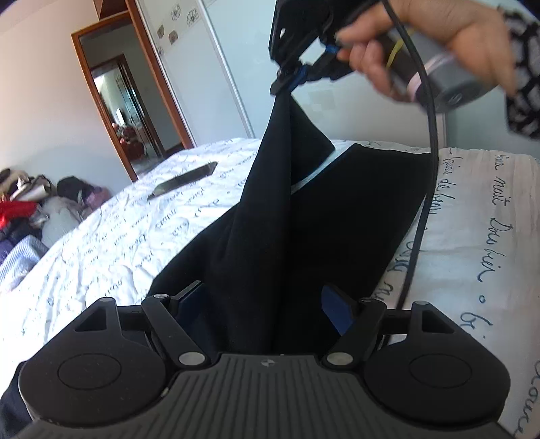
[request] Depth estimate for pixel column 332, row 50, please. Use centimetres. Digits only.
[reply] 16.1
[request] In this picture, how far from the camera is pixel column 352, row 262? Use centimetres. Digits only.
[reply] 18.2
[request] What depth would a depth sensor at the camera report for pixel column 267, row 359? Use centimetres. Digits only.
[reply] 6.1
